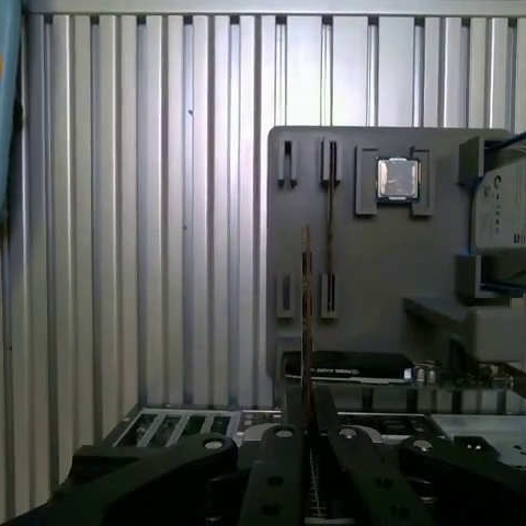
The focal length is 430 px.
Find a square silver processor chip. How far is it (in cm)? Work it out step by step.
Pixel: (398, 172)
Opposite edges: (397, 158), (397, 201)
Size in the image = 201 - 158 = 43 px
Physical size ≈ 3.4 cm
Distance = focal length × physical size / size in the image = 430 × 3.4 / 43 = 34.0 cm
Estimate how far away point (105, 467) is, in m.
0.241
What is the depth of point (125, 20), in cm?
36.5
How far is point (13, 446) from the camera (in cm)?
38.0
